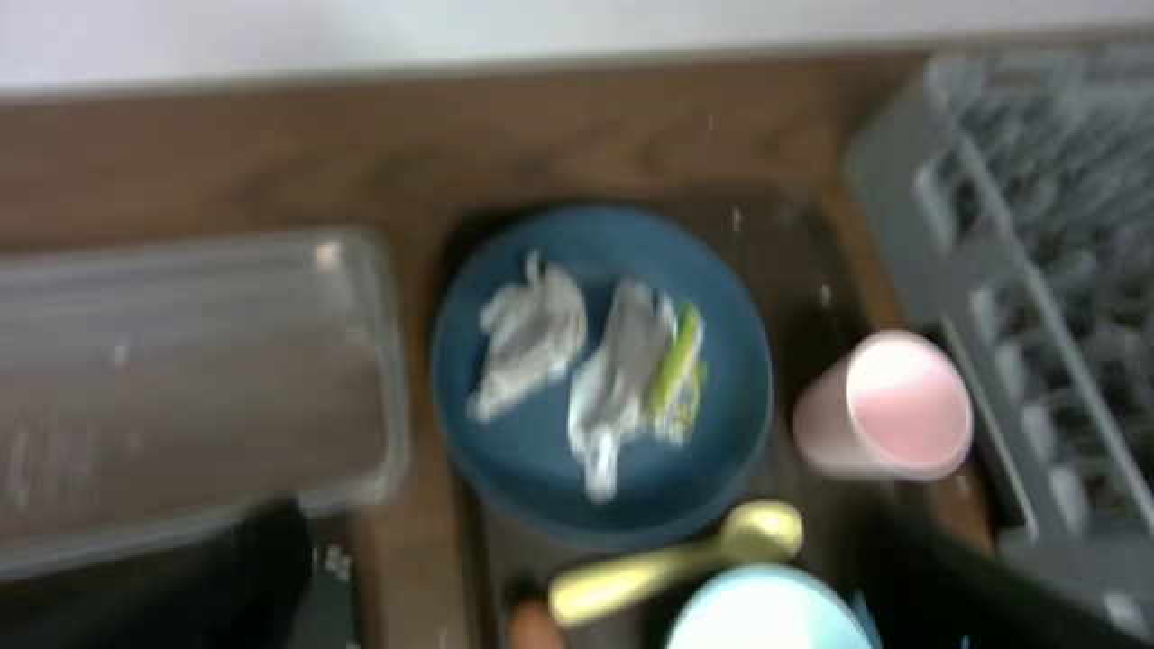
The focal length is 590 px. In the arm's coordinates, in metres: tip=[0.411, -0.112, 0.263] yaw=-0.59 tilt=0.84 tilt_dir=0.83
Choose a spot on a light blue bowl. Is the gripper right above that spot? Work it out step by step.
Light blue bowl: pixel (767, 606)
Going straight down, the gripper lands at: (504, 549)
Error right in the image ≈ 0.146 m
Error up in the image ≈ -0.030 m
Image right, in the arm's axes = (cos(yaw), sin(yaw)) = (cos(-0.59), sin(-0.59)) = (0.831, -0.556)
Image up, in the arm's axes = (-sin(yaw), cos(yaw)) = (0.556, 0.831)
Move = error right · image right + error up · image up = 0.146 · (0.831, -0.556) + (-0.030) · (0.556, 0.831) = (0.105, -0.106) m
Goal = tip + move = (0.411, -0.112) + (0.105, -0.106) = (0.516, -0.218) m
Distance to move = √(0.105² + (-0.106)²) = 0.149 m
Lined up (within 0.02 m)? 0.149 ≥ 0.02, so no
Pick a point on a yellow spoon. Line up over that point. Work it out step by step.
Yellow spoon: pixel (603, 586)
Going straight down, the gripper lands at: (504, 549)
Error right in the image ≈ 0.057 m
Error up in the image ≈ -0.020 m
Image right, in the arm's axes = (cos(yaw), sin(yaw)) = (cos(-0.59), sin(-0.59)) = (0.831, -0.556)
Image up, in the arm's axes = (-sin(yaw), cos(yaw)) = (0.556, 0.831)
Move = error right · image right + error up · image up = 0.057 · (0.831, -0.556) + (-0.020) · (0.556, 0.831) = (0.036, -0.048) m
Goal = tip + move = (0.411, -0.112) + (0.036, -0.048) = (0.447, -0.160) m
Distance to move = √(0.036² + (-0.048)²) = 0.060 m
Lined up to begin with (within 0.02 m)? 0.060 ≥ 0.02, so no
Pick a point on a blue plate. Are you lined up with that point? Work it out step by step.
Blue plate: pixel (610, 242)
Going straight down, the gripper lands at: (504, 549)
Error right in the image ≈ 0.058 m
Error up in the image ≈ 0.190 m
Image right, in the arm's axes = (cos(yaw), sin(yaw)) = (cos(-0.59), sin(-0.59)) = (0.831, -0.556)
Image up, in the arm's axes = (-sin(yaw), cos(yaw)) = (0.556, 0.831)
Move = error right · image right + error up · image up = 0.058 · (0.831, -0.556) + 0.190 · (0.556, 0.831) = (0.154, 0.126) m
Goal = tip + move = (0.411, -0.112) + (0.154, 0.126) = (0.565, 0.014) m
Distance to move = √(0.154² + 0.126²) = 0.199 m
Lined up (within 0.02 m)? 0.199 ≥ 0.02, so no
